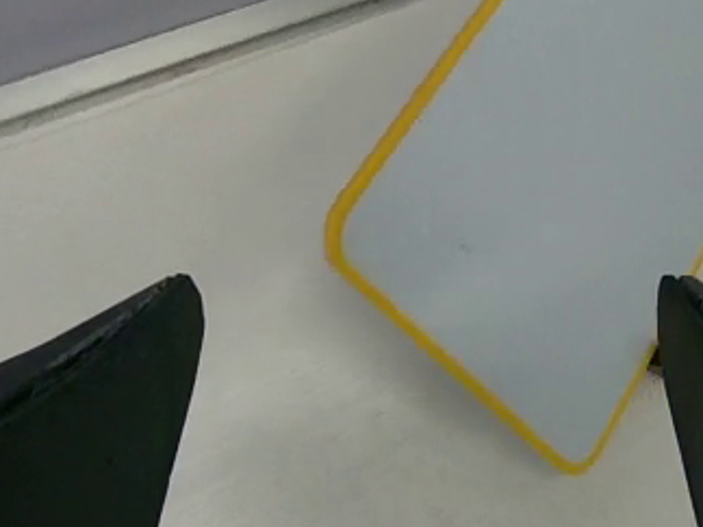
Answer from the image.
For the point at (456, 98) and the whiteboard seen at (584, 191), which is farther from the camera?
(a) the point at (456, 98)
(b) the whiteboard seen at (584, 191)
b
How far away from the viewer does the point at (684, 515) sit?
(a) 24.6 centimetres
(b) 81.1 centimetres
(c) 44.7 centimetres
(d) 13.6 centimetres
c
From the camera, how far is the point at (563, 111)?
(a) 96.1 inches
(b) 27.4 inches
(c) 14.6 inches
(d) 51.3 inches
c
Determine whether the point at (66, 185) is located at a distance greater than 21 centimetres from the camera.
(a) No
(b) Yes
b
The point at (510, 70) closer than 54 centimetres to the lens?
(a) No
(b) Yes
b
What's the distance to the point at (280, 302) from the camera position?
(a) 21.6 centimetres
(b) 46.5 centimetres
b
